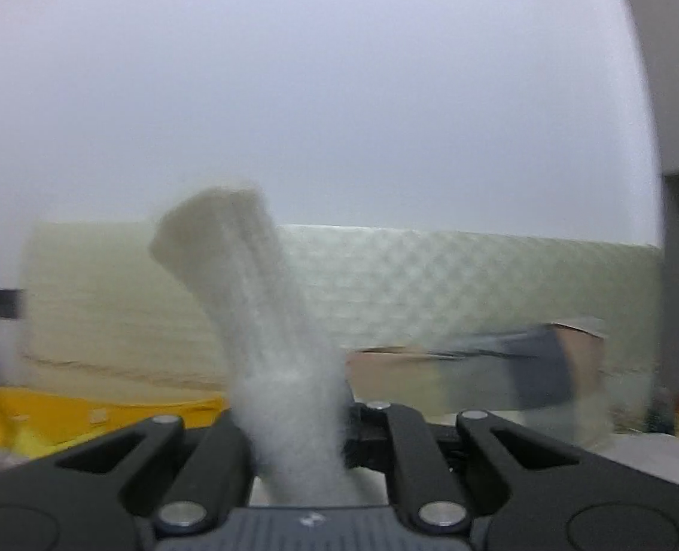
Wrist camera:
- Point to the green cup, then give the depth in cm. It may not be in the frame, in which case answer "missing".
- missing
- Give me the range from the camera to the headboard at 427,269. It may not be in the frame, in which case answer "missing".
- around 108 centimeters
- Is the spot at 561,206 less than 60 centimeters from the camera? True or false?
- false
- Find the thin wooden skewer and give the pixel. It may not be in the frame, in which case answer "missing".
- missing
